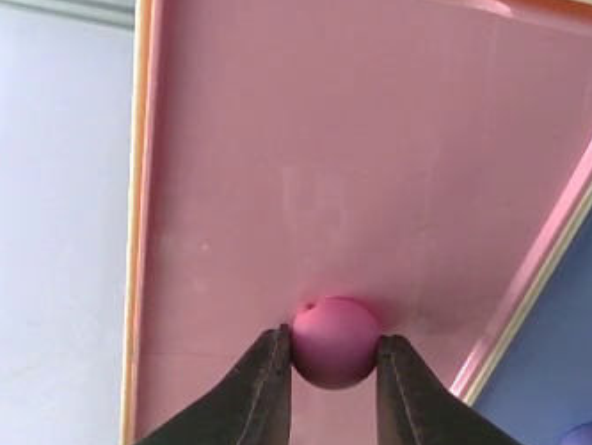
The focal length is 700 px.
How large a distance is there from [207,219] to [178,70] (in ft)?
0.098

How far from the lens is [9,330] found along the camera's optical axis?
84.0cm

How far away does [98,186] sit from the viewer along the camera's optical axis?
2.841 feet

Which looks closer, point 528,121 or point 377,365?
point 528,121

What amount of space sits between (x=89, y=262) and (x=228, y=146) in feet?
2.548

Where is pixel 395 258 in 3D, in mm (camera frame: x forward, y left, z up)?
(136, -20, -7)

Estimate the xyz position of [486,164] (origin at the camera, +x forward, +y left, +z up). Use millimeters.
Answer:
(122, -34, 10)

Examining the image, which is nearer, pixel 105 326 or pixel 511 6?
pixel 511 6

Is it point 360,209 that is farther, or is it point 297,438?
point 297,438

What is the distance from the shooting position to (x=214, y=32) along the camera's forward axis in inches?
4.26

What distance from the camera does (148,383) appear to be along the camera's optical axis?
16.3 centimetres

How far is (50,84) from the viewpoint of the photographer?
2.844 feet

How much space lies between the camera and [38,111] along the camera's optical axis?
862mm

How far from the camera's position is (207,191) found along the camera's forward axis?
0.127m

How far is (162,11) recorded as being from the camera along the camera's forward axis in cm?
10.6

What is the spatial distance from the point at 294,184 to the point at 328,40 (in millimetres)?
27

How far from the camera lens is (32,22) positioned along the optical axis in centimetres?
86.9

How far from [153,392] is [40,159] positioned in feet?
2.472

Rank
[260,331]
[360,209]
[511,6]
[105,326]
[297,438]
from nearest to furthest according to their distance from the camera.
1. [511,6]
2. [360,209]
3. [260,331]
4. [297,438]
5. [105,326]

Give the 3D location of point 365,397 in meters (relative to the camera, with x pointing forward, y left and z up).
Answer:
(0.164, -0.017, -0.042)

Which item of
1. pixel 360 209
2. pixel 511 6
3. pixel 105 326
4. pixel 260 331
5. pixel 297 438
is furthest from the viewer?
pixel 105 326
